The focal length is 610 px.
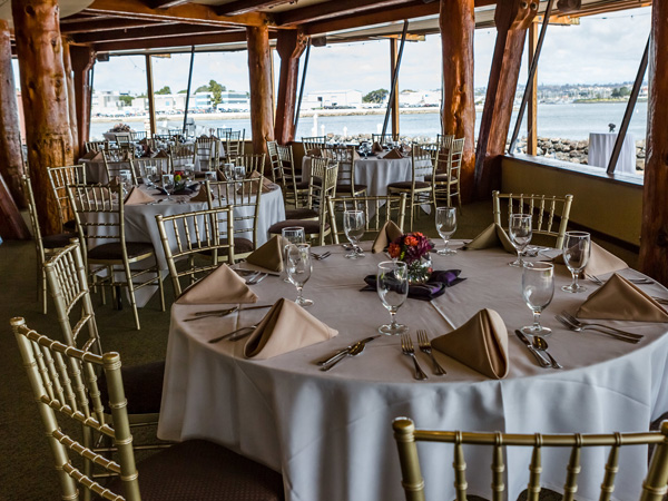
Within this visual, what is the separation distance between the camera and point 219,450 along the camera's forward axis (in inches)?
68.6

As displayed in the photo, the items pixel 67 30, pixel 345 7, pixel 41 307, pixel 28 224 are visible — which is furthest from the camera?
pixel 67 30

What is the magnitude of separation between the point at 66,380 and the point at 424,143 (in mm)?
7445

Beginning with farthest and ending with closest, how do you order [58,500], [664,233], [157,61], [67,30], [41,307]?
1. [157,61]
2. [67,30]
3. [41,307]
4. [664,233]
5. [58,500]

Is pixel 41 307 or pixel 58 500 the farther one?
pixel 41 307

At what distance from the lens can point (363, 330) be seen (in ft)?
5.98

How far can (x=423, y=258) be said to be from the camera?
2.20 m

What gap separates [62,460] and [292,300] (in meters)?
0.89

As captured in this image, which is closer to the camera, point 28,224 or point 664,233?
point 664,233

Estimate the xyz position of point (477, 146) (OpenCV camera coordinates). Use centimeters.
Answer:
(201, -146, 852)

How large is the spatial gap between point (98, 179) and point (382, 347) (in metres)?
7.22

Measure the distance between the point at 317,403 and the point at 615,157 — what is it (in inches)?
208

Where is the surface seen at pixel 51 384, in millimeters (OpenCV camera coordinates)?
(-680, 323, 1464)

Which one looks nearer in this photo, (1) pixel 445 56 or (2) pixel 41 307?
(2) pixel 41 307

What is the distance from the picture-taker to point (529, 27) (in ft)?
25.9

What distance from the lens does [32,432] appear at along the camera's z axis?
2889mm

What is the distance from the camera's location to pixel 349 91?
13.0 m

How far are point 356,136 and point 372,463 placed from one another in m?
11.0

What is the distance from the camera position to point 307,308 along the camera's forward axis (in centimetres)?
201

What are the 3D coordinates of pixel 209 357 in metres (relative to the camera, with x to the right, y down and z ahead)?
(-0.35, 0.31, 1.73)

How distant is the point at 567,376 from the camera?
150 centimetres

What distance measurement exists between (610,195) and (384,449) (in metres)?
5.02

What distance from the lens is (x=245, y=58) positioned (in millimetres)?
13078
